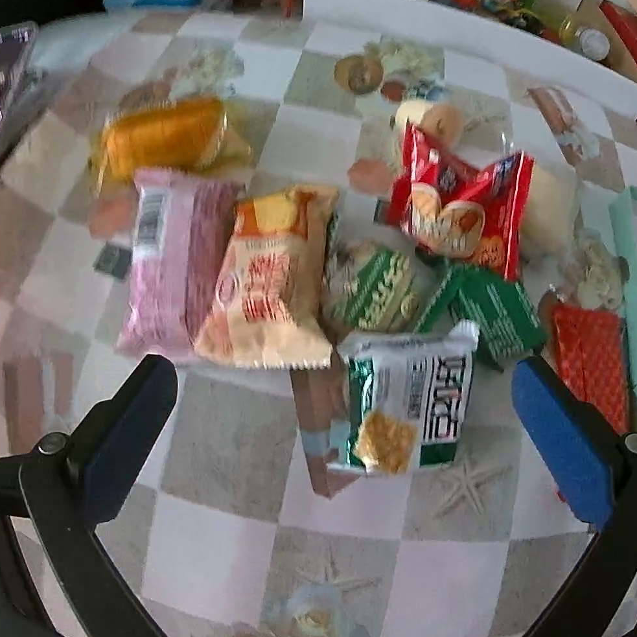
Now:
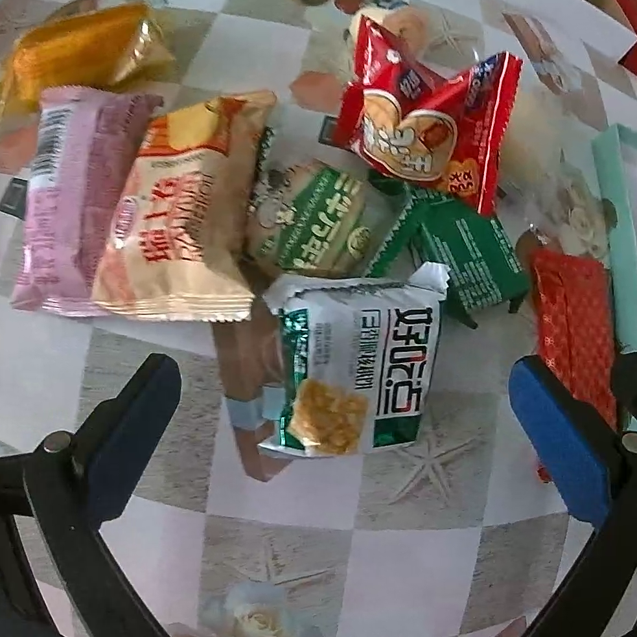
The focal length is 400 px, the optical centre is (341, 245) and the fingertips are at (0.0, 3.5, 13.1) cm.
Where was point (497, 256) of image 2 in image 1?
[520, 314]
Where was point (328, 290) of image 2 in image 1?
[387, 343]
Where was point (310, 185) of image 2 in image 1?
[370, 261]
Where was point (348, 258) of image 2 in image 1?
[401, 319]
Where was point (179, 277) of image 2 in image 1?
[273, 334]
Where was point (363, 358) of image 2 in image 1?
[413, 395]
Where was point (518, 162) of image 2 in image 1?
[539, 233]
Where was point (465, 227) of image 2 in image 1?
[494, 291]
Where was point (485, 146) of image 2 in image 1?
[507, 226]
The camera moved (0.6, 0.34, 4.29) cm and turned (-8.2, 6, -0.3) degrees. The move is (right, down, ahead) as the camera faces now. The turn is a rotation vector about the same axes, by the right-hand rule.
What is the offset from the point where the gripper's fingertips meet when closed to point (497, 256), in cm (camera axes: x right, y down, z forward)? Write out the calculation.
Same point in image 1: (520, 314)
Lens distortion: too large to triangulate
Depth by eye: about 16.8 cm
Right of the camera: about 6.9 cm
Down from the camera: about 0.5 cm
From the fingertips = (right, down, depth) - fingertips = (6.9, 0.5, 16.8) - (0.0, 3.5, 13.1) = (6.9, -3.0, 3.7) cm
If I closed now, would that point be between the fingertips? no
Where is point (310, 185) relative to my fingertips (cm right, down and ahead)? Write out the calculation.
Same point in image 1: (370, 261)
Lens distortion: small
Corrected for the turn = (370, 261) rotated by (8.2, -6, 0.3) degrees = (328, 204)
Disparity in y = 204 - 185 = 19 px
Pixels from centre = 204 - 245 = -41 px
Depth = (focal length * move down - pixels from centre * move ahead) / disparity = (400 * 0.34 - (-41) * 4.29) / 19 = (136 - (-175.89)) / 19 = 311.89 / 19 = 16.4 cm
Right of the camera = (x - centre x) * depth / focal length = (310 - 341) * 16.4 / 400 = -1.3 cm
Down from the camera = (y - centre y) * depth / focal length = (185 - 245) * 16.4 / 400 = -2.5 cm
From the fingertips = (right, down, depth) - fingertips = (-1.3, -2.5, 16.4) - (0.0, 3.5, 13.1) = (-1.3, -6.0, 3.3) cm
If I closed now, would that point be between the fingertips? no
